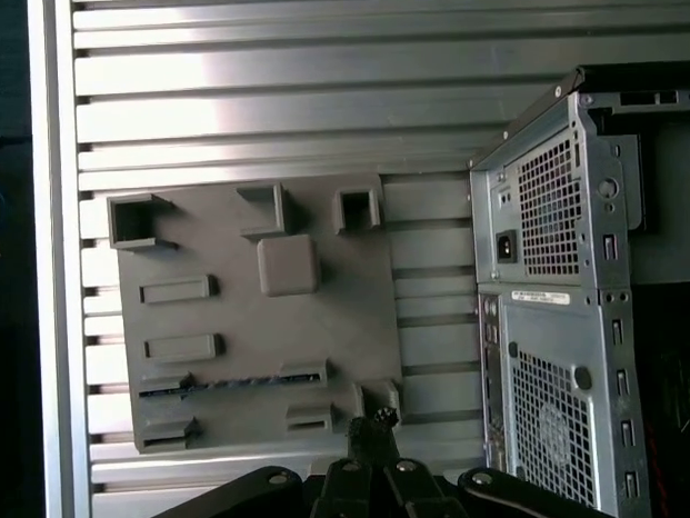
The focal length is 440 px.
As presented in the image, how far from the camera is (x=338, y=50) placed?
37.0 cm

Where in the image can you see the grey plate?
(322, 327)

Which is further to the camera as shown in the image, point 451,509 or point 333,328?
point 333,328

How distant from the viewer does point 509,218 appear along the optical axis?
0.320 metres

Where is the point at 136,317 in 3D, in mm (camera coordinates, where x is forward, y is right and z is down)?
(349, -167, 47)

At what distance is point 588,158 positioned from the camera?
197mm

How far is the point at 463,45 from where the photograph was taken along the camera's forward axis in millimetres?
373

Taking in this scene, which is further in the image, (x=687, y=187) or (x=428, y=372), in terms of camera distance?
(x=428, y=372)

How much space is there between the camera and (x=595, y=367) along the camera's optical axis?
0.654ft

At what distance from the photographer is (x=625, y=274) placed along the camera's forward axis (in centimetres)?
19.5

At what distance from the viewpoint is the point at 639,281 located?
209mm

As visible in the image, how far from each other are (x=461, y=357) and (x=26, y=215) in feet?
4.123

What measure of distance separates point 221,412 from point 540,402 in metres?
0.235

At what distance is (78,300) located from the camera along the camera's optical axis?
35.4 cm

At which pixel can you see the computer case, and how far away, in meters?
[566, 327], 0.223 meters

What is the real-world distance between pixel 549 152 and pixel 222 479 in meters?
0.337

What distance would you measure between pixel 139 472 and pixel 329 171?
289 millimetres

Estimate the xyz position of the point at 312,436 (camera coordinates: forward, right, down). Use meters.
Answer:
(0.350, -0.026, 0.142)

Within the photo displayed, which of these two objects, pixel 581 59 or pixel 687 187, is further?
pixel 581 59
